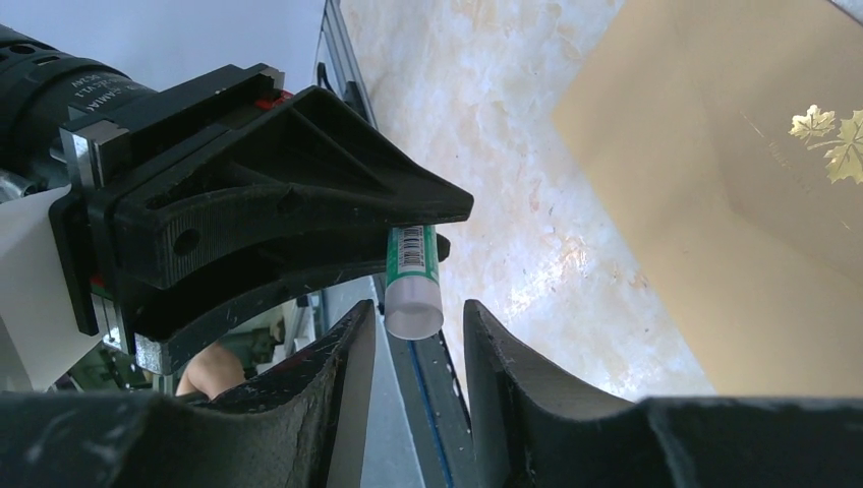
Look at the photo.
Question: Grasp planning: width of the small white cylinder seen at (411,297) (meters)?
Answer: My estimate is 0.017 m.

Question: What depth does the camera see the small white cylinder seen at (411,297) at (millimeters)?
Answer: Approximately 141 mm.

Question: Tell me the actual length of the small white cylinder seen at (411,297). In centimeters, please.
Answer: Around 4.2 cm long.

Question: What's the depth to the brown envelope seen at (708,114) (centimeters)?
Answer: I'd say 17.2 cm.

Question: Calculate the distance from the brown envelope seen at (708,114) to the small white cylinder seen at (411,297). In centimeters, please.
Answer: About 13.8 cm apart.

